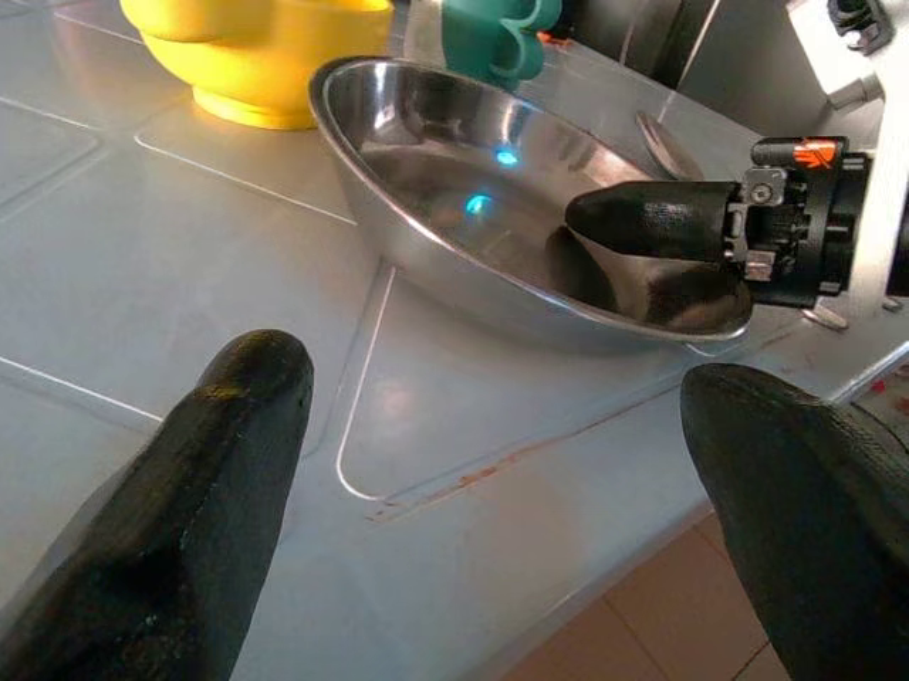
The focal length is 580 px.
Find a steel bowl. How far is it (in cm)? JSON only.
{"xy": [462, 176], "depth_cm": 25.0}
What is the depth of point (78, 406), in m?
0.119
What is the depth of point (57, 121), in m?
0.211
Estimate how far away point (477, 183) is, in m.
0.250
